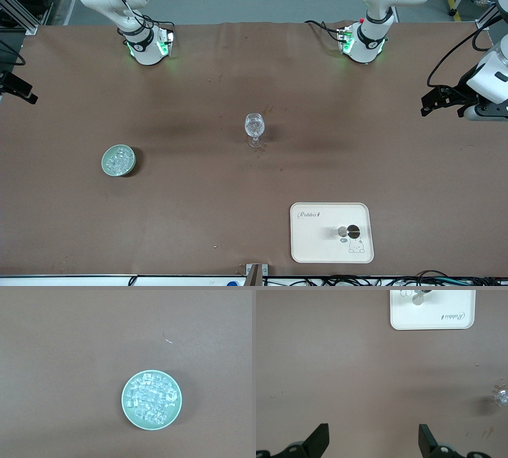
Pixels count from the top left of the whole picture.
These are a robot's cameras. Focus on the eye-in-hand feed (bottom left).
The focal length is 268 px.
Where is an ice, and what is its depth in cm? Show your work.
Location: (151, 397)
Edges: (141, 419), (161, 375)
Size in the image = √((161 - 141)² + (419 - 375)²) = 48 px
True size ≈ 11.1 cm
Distance from the camera = focal length × true size / size in the image = 268 × 11.1 / 48 = 62.0 cm
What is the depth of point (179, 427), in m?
0.650
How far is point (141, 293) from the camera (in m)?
0.616
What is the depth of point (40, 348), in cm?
62.8
